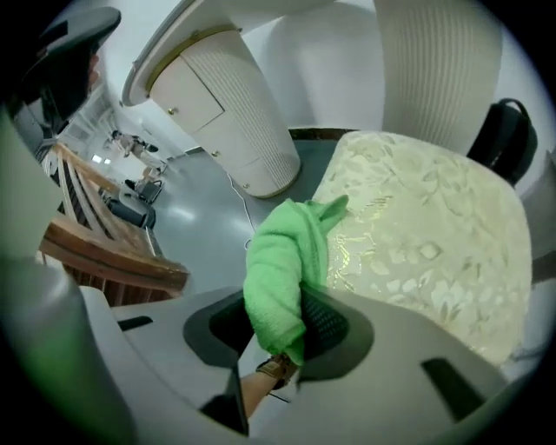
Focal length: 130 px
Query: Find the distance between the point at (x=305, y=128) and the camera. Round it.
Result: about 0.75 metres
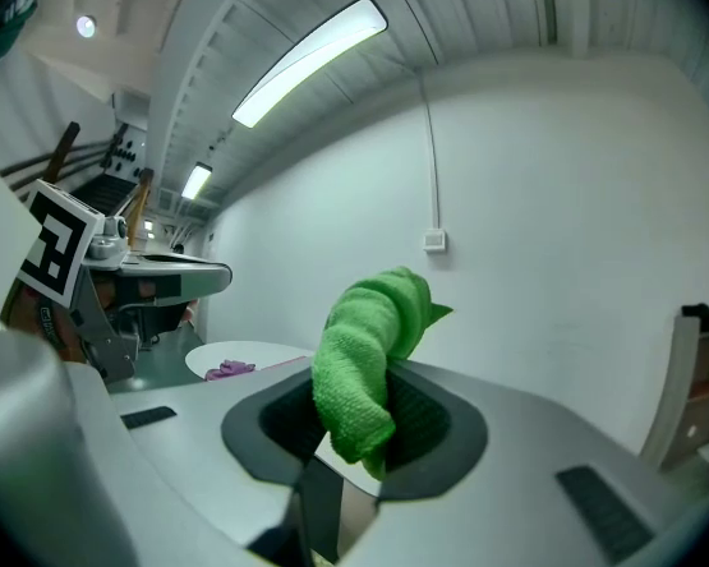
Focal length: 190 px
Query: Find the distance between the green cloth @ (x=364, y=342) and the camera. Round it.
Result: about 0.09 metres
